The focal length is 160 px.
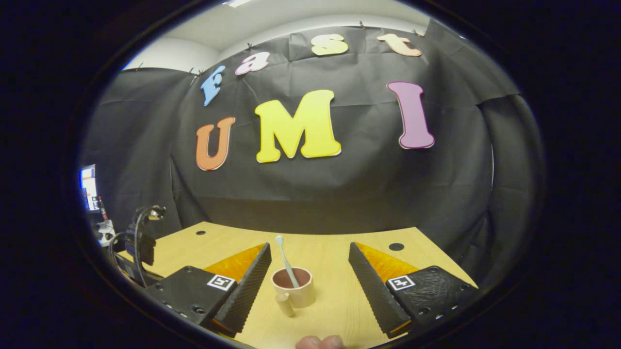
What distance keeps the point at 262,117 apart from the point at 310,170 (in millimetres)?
370

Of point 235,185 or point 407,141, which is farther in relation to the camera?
point 235,185

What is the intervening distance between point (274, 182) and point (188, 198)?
0.654 meters

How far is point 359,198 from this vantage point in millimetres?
542

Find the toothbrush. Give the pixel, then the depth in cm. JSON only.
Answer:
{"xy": [292, 277], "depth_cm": 24.6}

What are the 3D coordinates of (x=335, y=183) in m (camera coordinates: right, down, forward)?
(0.081, 0.019, 0.554)

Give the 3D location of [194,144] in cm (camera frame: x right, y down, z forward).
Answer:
(-71.6, -23.6, 72.1)

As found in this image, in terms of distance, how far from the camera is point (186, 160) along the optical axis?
0.722 m

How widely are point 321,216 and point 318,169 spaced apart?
0.204 m

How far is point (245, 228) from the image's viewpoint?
0.657 metres

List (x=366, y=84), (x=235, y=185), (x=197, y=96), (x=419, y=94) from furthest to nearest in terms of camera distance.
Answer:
(x=197, y=96)
(x=235, y=185)
(x=366, y=84)
(x=419, y=94)

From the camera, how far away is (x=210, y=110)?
0.712 meters

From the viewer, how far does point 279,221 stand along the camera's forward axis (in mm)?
617

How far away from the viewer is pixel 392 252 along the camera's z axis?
38.9 cm

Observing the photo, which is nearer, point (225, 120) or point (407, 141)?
point (407, 141)

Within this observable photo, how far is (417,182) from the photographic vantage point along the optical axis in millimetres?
480

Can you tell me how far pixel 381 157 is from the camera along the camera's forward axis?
1.659ft

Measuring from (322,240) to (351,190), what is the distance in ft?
0.783
